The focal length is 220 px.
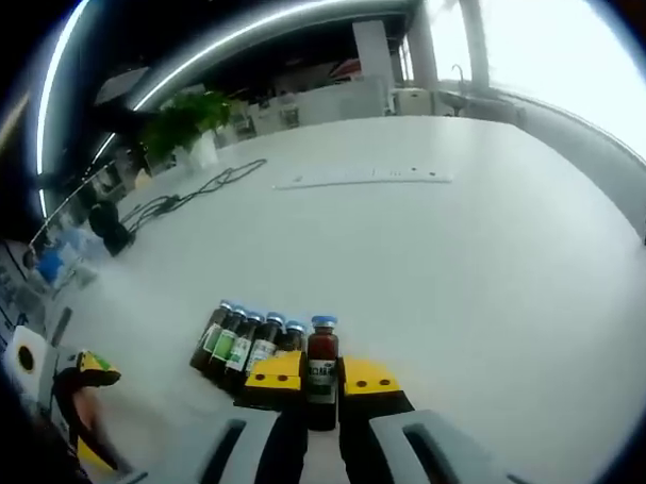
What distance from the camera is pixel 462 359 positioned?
0.378 feet

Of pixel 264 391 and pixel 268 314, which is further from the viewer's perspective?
pixel 268 314

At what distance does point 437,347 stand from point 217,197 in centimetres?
46.0

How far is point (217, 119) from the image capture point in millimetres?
627

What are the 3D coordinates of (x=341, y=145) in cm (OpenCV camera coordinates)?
(4.2, -23.5, 51.0)

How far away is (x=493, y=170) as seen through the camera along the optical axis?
0.291m

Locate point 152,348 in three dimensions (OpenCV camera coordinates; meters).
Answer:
(-0.186, 0.114, 0.172)

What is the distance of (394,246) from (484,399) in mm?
160

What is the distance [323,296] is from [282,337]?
5.3 centimetres

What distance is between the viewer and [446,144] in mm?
409

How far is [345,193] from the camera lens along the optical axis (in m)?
0.316

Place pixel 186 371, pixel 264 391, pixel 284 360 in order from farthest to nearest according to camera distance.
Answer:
pixel 186 371 > pixel 284 360 > pixel 264 391

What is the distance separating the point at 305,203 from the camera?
316mm

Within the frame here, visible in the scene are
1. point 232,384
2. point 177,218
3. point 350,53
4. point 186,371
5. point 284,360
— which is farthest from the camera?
point 350,53

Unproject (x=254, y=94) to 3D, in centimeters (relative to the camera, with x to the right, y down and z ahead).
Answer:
(-142.8, -305.3, 377.8)

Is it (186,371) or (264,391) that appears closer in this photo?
(264,391)

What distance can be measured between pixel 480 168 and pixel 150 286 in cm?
55.7

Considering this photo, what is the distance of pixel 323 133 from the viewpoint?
2.139 ft

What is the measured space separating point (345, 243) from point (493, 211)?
18.9cm

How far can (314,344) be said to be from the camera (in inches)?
4.07

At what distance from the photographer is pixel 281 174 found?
1.427 ft

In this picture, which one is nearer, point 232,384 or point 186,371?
point 232,384

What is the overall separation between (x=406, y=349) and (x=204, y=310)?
0.627 feet
